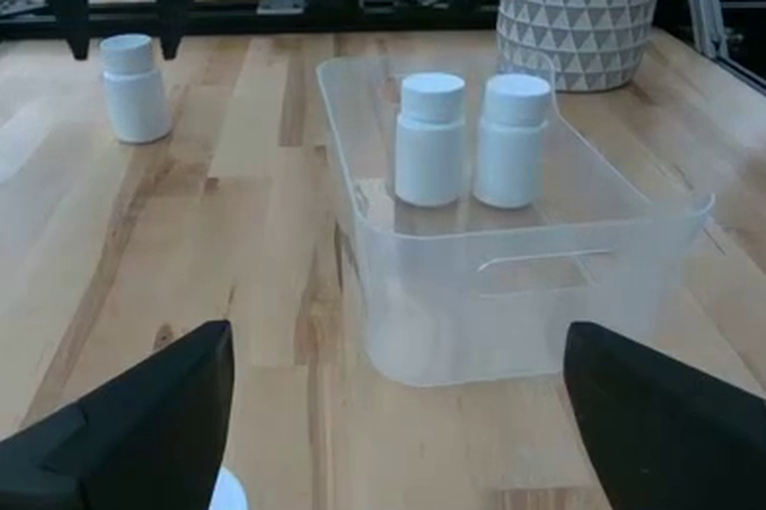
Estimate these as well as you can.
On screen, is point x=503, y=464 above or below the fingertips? Point x=503, y=464 appears below the fingertips in the photo.
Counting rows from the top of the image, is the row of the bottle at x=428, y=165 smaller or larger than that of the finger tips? The row number is smaller for the bottle at x=428, y=165.
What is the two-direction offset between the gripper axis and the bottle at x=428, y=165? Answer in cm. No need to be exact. The gripper should go 4 centimetres to the right and 4 centimetres down.
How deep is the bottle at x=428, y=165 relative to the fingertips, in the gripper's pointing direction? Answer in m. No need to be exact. Roughly 0.29 metres ahead of the tips.
